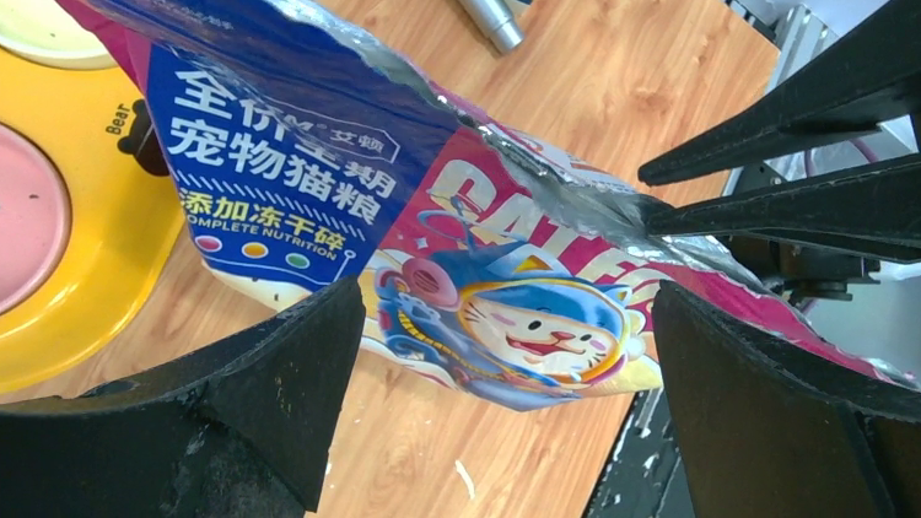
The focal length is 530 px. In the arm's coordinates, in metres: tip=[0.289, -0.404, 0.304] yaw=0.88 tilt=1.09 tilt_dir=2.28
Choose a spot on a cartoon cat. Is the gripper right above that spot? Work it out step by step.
Cartoon cat: pixel (489, 314)
Going straight down, the gripper lands at: (438, 302)
Error right in the image: about 0.020 m
Error up in the image: about -0.005 m
Image right, in the arm's axes = (cos(yaw), sin(yaw)) = (cos(0.88), sin(0.88)) = (0.637, 0.771)
Image up, in the arm's axes = (-sin(yaw), cos(yaw)) = (-0.771, 0.637)
Move = error right * image right + error up * image up = 0.020 * (0.637, 0.771) + (-0.005) * (-0.771, 0.637) = (0.017, 0.012) m
Goal = tip + move = (0.289, -0.404) + (0.017, 0.012) = (0.306, -0.392) m
Length of the move = sqrt(0.017^2 + 0.012^2) = 0.021 m
Lined up (within 0.02 m)? 0.021 >= 0.02, so no
